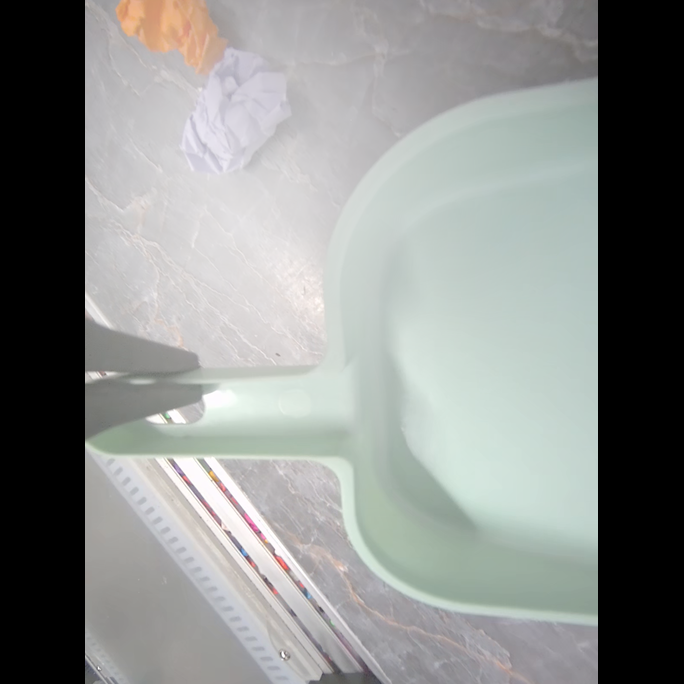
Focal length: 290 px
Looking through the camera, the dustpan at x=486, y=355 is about 4 inches away.
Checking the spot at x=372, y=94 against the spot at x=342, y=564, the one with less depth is the spot at x=372, y=94.
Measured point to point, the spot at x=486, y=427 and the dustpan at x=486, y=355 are 1 inch apart.
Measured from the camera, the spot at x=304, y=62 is 5 inches away.
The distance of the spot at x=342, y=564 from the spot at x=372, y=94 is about 10 inches.
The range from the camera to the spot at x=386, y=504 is 4 inches.
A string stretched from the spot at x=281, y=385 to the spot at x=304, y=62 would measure 5 inches.
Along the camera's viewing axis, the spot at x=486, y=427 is 4 inches out.
